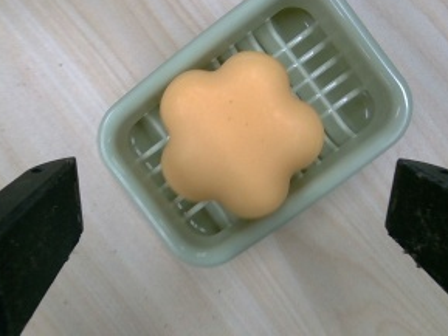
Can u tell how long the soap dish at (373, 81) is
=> ~11.9cm.
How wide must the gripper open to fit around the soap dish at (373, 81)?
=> ~8.4cm.
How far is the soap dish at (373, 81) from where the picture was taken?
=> ~14.2cm.
